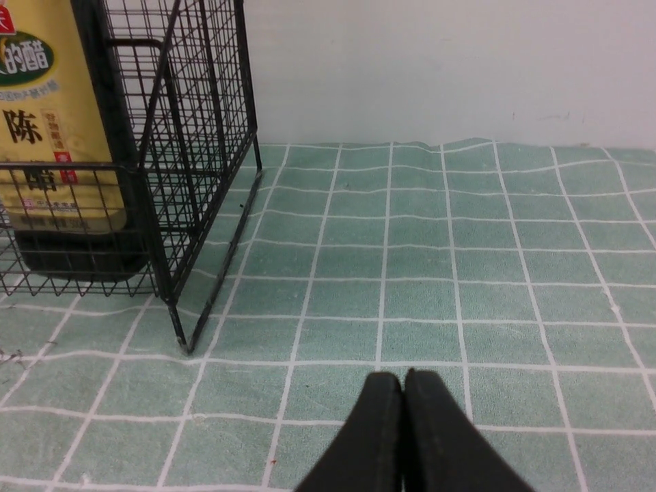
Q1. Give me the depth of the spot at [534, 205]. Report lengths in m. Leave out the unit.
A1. 0.49

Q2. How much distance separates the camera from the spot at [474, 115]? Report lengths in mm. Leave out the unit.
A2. 576

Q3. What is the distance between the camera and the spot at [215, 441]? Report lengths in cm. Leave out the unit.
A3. 31

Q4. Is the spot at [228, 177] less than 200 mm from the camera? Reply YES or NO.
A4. NO

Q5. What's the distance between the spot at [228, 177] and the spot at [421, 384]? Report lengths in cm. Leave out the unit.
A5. 37

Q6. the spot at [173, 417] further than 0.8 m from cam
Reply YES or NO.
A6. NO

